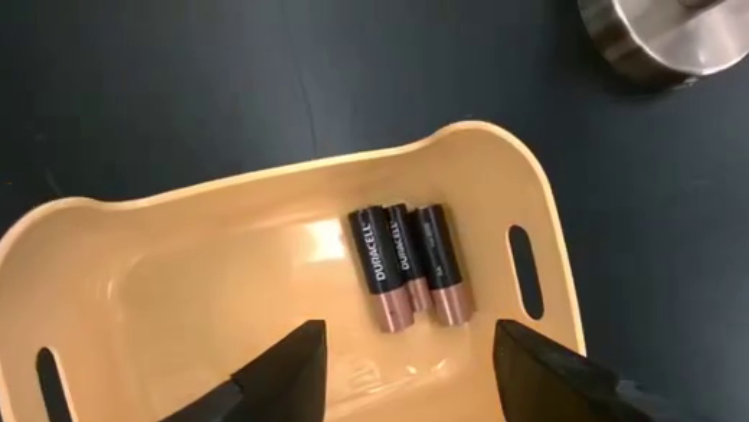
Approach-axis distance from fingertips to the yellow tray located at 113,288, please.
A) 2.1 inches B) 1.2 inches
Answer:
A) 2.1 inches
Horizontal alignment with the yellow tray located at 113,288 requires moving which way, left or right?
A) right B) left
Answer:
B) left
